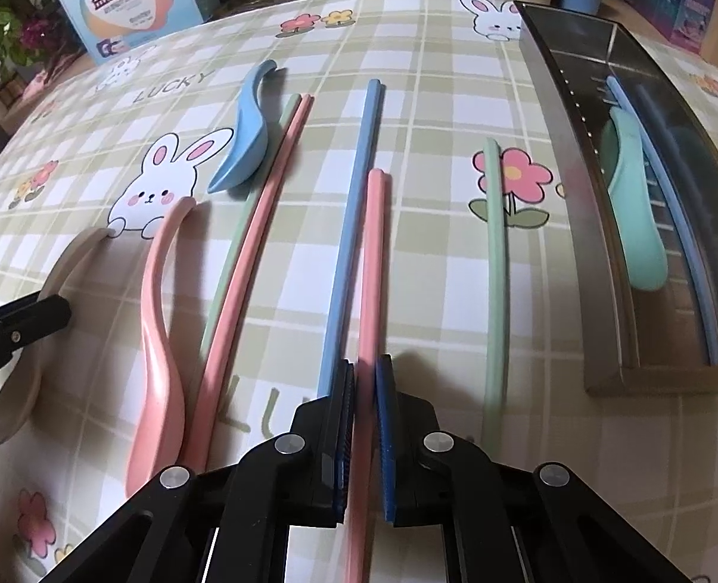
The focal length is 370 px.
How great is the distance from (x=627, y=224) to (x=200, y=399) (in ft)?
0.631

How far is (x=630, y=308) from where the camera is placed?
85 millimetres

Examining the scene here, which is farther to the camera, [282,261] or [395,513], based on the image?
[282,261]

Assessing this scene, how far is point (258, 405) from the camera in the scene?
0.130 m

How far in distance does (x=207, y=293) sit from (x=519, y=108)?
0.204 meters

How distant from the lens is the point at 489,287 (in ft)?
0.456

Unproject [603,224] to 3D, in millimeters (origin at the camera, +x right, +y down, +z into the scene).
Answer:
(80, -22, 100)

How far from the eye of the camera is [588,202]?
11.5 centimetres

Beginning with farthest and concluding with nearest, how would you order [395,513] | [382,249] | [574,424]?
1. [382,249]
2. [574,424]
3. [395,513]

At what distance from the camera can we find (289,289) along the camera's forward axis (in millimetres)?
151

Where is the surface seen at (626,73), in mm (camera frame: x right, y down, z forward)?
(204, -166, 188)

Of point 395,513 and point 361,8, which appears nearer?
point 395,513

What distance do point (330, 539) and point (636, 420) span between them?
12.0cm

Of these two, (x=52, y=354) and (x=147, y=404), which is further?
(x=52, y=354)

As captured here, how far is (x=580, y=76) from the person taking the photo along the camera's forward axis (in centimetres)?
20.4

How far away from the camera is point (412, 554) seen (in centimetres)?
9.9

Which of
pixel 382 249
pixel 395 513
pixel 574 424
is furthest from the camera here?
pixel 382 249

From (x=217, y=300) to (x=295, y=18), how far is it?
0.328m

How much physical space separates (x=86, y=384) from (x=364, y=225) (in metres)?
0.159

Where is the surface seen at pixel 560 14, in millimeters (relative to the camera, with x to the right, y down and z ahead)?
(157, -216, 193)

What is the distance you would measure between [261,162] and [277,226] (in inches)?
1.67

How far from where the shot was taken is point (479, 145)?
0.177 metres

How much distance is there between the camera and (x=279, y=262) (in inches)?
6.21
